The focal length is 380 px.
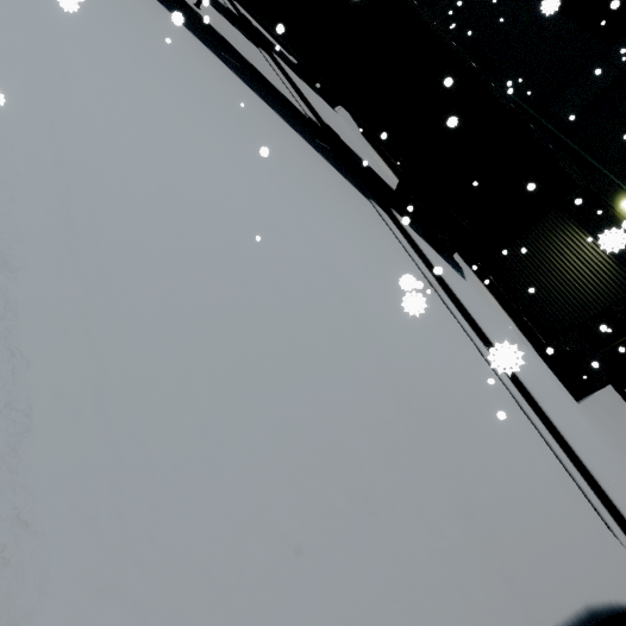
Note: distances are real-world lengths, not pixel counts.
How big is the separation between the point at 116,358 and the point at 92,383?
267 millimetres

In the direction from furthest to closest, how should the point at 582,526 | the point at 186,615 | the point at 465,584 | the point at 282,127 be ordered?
the point at 282,127
the point at 582,526
the point at 465,584
the point at 186,615

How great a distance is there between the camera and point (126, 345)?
2997 millimetres

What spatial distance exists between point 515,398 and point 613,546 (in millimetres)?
2786

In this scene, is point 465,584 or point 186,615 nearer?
point 186,615

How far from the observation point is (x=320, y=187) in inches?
345

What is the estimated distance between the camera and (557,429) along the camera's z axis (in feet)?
26.4

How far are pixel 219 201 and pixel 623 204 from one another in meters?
13.7

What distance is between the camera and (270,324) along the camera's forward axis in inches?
171

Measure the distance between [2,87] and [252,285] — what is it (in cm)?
326

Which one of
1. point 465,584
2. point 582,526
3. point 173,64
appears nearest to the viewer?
point 465,584

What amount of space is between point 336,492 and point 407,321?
4147mm

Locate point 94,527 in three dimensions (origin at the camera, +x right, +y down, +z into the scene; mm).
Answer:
(-1213, 1185, 2203)

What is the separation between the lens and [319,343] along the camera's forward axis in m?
4.72

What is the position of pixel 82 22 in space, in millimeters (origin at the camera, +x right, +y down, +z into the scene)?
(-3779, -4788, 6013)

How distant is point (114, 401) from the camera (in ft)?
8.79

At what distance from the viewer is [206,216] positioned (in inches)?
190

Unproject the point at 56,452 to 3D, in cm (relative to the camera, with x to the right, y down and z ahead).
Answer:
(-150, 81, 229)

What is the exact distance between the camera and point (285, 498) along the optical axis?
10.2 feet

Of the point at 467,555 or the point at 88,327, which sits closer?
the point at 88,327

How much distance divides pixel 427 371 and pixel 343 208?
444cm

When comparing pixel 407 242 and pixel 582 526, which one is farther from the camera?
pixel 407 242

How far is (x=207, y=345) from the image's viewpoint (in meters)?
3.53
